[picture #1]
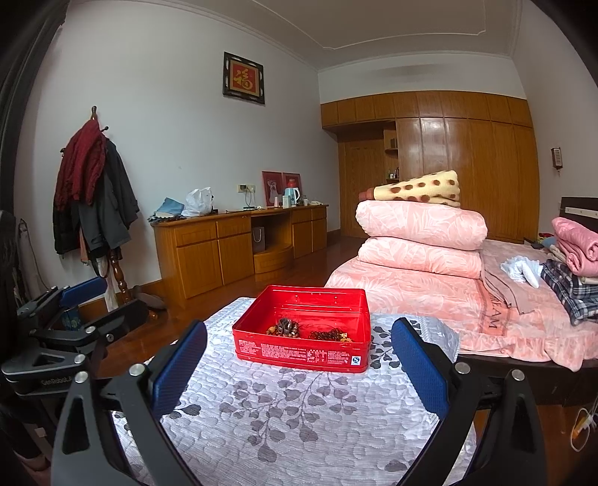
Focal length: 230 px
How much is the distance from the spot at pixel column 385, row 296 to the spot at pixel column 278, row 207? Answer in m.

1.86

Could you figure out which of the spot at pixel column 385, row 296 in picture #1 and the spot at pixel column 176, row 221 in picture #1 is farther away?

spot at pixel column 176, row 221 in picture #1

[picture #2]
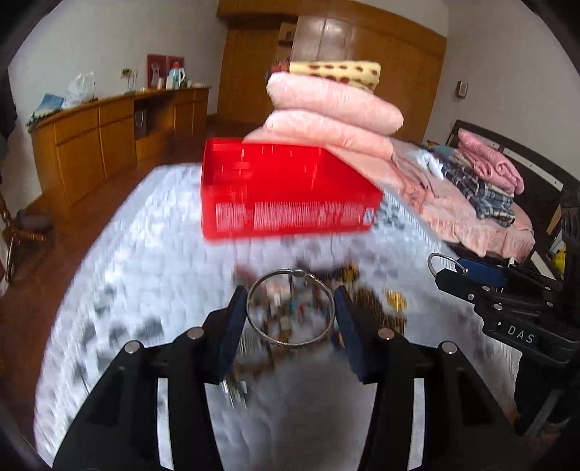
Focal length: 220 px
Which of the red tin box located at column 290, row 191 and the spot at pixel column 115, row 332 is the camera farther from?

red tin box located at column 290, row 191

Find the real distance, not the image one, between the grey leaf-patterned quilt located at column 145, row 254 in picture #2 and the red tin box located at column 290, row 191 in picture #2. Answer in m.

0.18

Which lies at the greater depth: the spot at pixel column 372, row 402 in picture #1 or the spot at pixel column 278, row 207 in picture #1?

spot at pixel column 278, row 207 in picture #1

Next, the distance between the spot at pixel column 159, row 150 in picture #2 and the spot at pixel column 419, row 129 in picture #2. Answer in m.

3.57

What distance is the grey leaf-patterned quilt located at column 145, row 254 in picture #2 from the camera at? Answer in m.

0.22

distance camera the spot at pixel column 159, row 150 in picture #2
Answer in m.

1.66

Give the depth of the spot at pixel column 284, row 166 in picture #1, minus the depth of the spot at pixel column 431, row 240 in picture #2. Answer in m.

2.67

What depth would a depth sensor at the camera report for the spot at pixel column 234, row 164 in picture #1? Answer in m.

2.37

